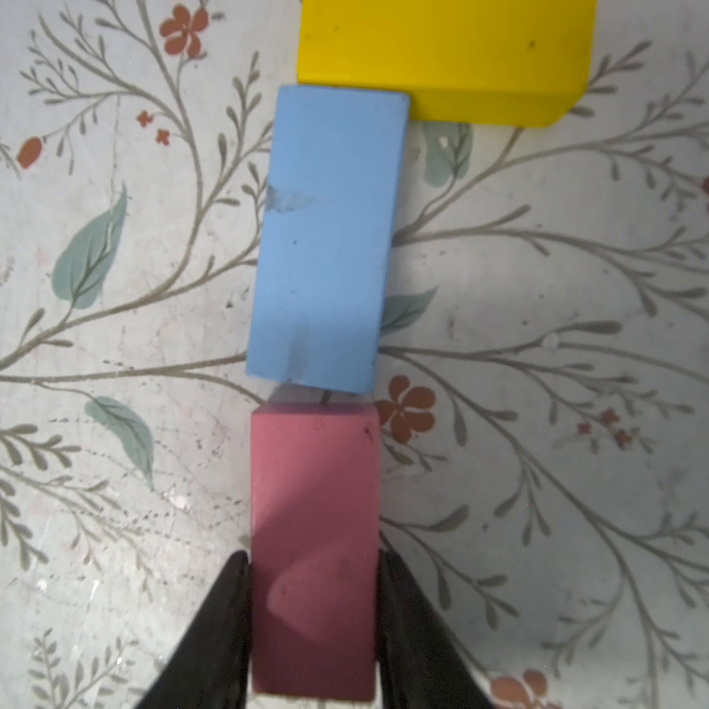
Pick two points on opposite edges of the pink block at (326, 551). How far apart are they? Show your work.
Real size ~ 2.8 cm
Edge pixels: (251, 551), (378, 551)
Size in pixels = 378 - 251 = 127 px
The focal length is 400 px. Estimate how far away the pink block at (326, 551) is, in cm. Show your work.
Distance = focal length * real size / size in pixels = 400 * 2.8 / 127 = 8.8 cm
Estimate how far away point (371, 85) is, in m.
0.09
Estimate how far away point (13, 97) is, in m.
0.11
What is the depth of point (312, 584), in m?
0.09
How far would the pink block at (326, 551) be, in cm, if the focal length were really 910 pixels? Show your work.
Distance = focal length * real size / size in pixels = 910 * 2.8 / 127 = 20.1 cm
